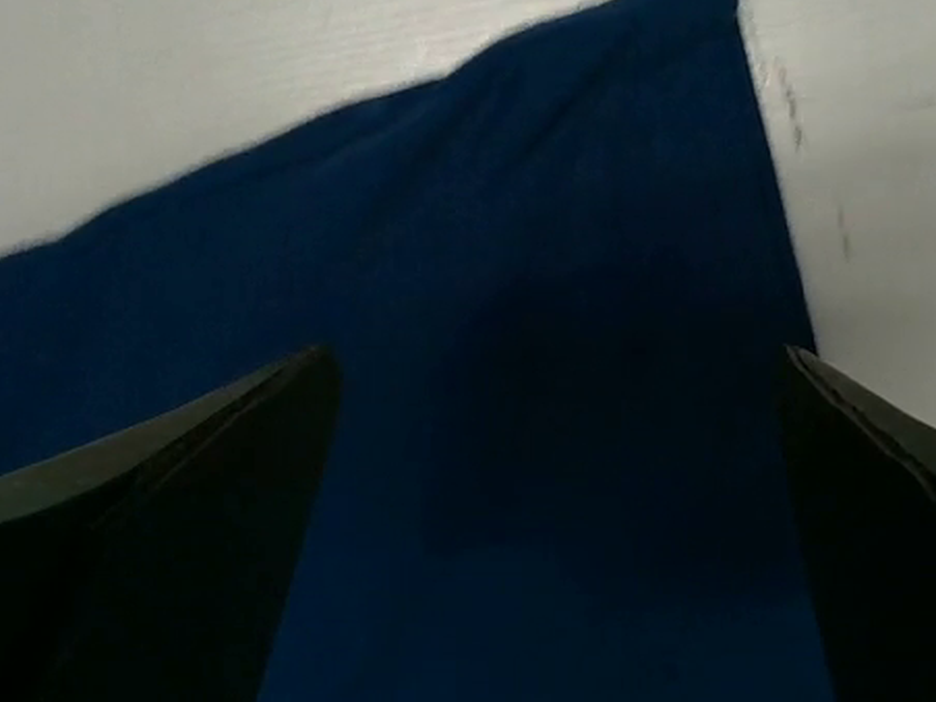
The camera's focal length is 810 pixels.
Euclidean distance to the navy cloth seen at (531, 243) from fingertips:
0.07 m
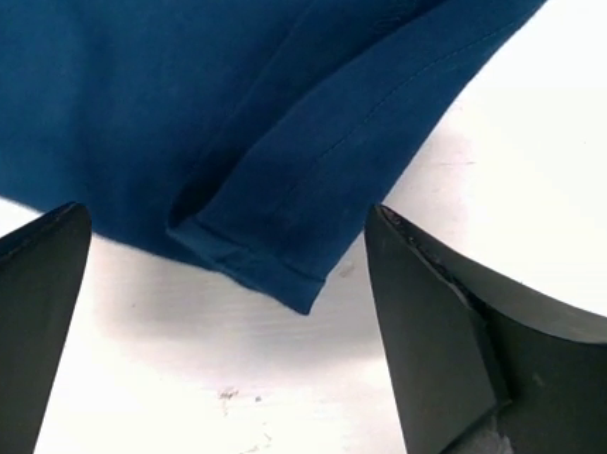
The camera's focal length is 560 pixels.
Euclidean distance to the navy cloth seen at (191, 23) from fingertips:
0.06 m
